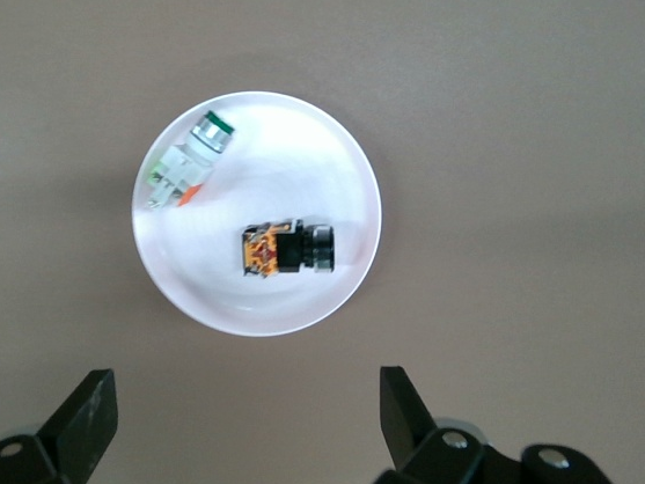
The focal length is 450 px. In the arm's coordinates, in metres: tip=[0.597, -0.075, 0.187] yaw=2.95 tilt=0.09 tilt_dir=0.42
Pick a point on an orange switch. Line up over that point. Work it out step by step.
Orange switch: pixel (286, 250)
Going straight down, the gripper lands at: (276, 256)
Gap right in the picture ≈ 0.007 m
Gap up in the picture ≈ 0.004 m
Picture right, in the arm's axes = (cos(yaw), sin(yaw)) = (cos(2.95), sin(2.95)) = (-0.982, 0.190)
Picture up, in the arm's axes = (-sin(yaw), cos(yaw)) = (-0.190, -0.982)
Move = gap right × picture right + gap up × picture up = 0.007 × (-0.982, 0.190) + 0.004 × (-0.190, -0.982) = (-0.008, -0.003) m
Target = tip + move = (0.597, -0.075) + (-0.008, -0.003) = (0.589, -0.078) m
Distance to move = √((-0.008)² + (-0.003)²) = 0.009 m
Lined up before the move (within 0.02 m)? 0.009 < 0.02, so yes
